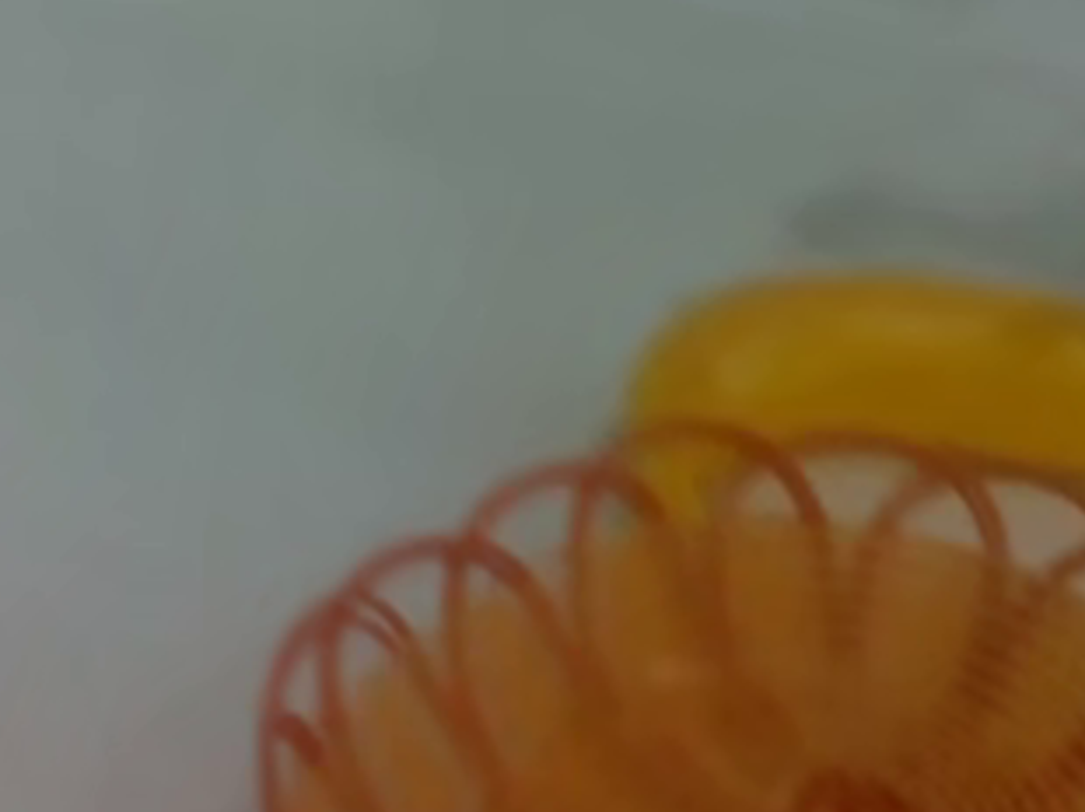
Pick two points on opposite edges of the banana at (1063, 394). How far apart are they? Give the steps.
Physical span ≈ 3.9 cm
Endpoints: (1051, 468), (1079, 306)
Apparent span = √((1079 - 1051)² + (468 - 306)²) = 164 px
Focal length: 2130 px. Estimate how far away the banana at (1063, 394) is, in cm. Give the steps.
Distance from the camera = focal length × physical span / apparent span = 2130 × 3.9 / 164 = 50.7 cm
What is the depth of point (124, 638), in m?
0.417
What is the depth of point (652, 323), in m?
0.571
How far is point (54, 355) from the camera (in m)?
0.523
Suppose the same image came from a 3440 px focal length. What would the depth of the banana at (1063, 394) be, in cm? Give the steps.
Distance from the camera = focal length × physical span / apparent span = 3440 × 3.9 / 164 = 81.8 cm
